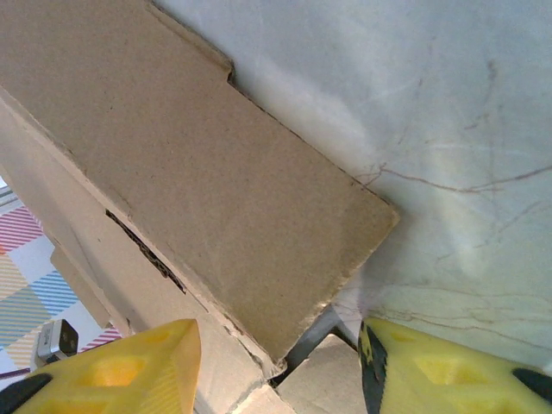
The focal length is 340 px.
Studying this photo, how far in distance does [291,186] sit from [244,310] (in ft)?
0.105

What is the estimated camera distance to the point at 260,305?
80 millimetres

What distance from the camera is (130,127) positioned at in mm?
95

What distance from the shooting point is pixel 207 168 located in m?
0.085

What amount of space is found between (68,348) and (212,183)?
42.3cm

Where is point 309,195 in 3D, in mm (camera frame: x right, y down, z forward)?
(8, -3, 73)

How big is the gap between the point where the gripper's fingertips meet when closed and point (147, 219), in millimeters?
48

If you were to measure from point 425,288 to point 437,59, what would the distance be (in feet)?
0.140

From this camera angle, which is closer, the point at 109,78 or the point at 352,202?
the point at 352,202

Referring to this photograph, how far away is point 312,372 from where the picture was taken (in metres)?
0.121

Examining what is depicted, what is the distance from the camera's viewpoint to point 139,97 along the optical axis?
0.308 feet

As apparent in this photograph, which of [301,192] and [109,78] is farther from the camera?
[109,78]

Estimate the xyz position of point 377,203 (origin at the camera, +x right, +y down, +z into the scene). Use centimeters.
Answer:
(2.0, -0.1, 6.5)

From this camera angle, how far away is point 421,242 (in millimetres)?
62

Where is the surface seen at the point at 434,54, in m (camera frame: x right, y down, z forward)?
(0.022, -0.021, 0.045)

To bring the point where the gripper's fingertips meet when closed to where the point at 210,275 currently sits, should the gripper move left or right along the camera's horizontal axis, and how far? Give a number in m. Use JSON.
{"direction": "left", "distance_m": 0.017}

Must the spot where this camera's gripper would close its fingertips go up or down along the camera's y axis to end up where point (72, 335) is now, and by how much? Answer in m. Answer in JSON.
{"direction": "down", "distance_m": 0.123}

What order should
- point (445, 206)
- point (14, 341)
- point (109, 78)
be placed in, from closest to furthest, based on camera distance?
point (445, 206) → point (109, 78) → point (14, 341)

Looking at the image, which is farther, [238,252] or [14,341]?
[14,341]

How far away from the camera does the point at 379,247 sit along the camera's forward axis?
70mm

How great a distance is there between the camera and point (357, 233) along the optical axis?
6.9cm

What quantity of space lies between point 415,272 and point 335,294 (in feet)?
0.056

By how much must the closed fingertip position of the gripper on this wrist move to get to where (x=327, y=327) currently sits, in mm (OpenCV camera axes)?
(15, 0, 7)

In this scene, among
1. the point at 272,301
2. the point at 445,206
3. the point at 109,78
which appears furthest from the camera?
the point at 109,78

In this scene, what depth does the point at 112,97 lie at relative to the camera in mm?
98

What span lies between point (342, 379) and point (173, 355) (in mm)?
61
